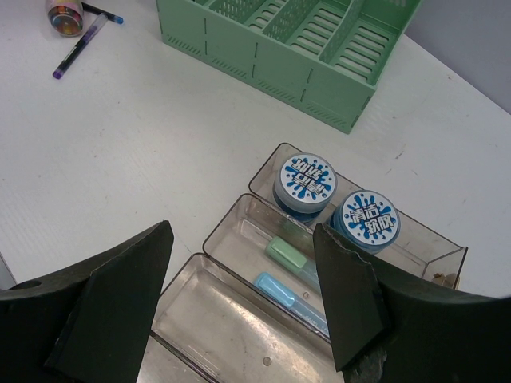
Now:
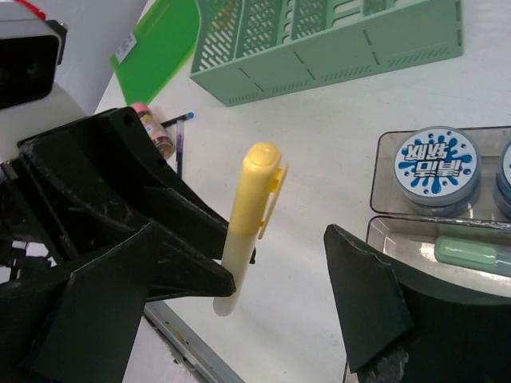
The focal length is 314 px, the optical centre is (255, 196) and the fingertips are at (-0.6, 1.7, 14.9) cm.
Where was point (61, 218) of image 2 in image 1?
out of view
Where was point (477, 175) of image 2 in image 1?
[327, 202]
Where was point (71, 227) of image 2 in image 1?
out of view
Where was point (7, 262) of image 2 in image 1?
out of view
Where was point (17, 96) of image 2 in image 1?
out of view
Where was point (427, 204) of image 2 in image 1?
[286, 204]
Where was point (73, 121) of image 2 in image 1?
out of view
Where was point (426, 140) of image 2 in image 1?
[311, 162]
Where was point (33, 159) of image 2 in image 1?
out of view
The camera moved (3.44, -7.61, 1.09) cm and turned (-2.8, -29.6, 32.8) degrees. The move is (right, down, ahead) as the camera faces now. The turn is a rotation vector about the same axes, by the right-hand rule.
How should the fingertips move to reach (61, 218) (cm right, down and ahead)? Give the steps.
Match in image 1: out of view, so can't triangulate
Depth by eye ≈ 15.8 cm
Right of the camera = (x - centre x) * depth / focal length = (61 - 255) * 15.8 / 314 = -9.8 cm
Down from the camera = (y - centre y) * depth / focal length = (218 - 196) * 15.8 / 314 = 1.1 cm
From the fingertips = (right, down, depth) - fingertips = (-9.8, 1.1, 15.8) - (-0.6, 1.7, 14.9) = (-9.2, -0.6, 0.9) cm
Is that point where the fingertips would close? no
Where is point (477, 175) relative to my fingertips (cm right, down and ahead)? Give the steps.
Match in image 1: (327, 202)
Lens distortion: small
Corrected for the turn = (327, 202) rotated by (2.8, 29.6, -32.8) degrees = (514, 78)
Shift in y = 78 - 175 = -97 px
Pixels from centre = 78 - 196 = -118 px
Depth = (focal length * move down - pixels from centre * move ahead) / shift = (314 * (-7.61) - (-118) * 1.09) / (-97) = (-2389.54 - (-128.62)) / (-97) = -2260.92 / (-97) = 23.3 cm
Right of the camera ≈ 16.7 cm
Down from the camera ≈ -1.5 cm
From the fingertips = (right, down, depth) - fingertips = (16.7, -1.5, 23.3) - (-0.6, 1.7, 14.9) = (17.3, -3.2, 8.4) cm
Is that point where the fingertips would close? no
